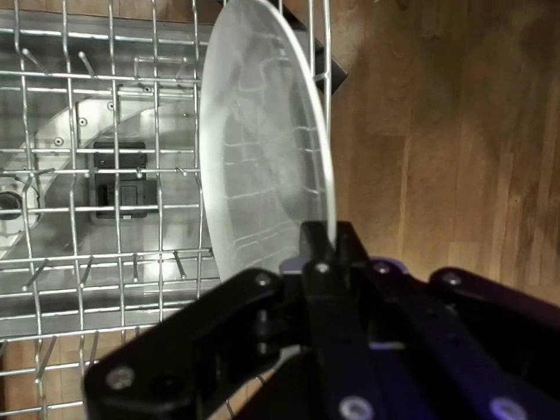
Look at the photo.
How far off is the dishwasher rack located at (156, 80) from whoever took this picture?
(A) 180.7 centimetres
(B) 373.1 centimetres
(C) 87.5 centimetres
(D) 42.4 centimetres
(D)
distance camera the spot at (408, 62)
(A) 204.7 centimetres
(B) 112.7 centimetres
(B)
Which one is closer to the lens, the spot at (558, 273) or the spot at (185, 369), in this image?
(A) the spot at (185, 369)
(B) the spot at (558, 273)
(A)
Is it the case that the spot at (286, 343) is closer to the camera than the spot at (253, 199)?
(A) Yes
(B) No
(A)
Depth of the spot at (60, 46) from the viewer?
(A) 39.4 centimetres
(B) 18.6 centimetres
(A)
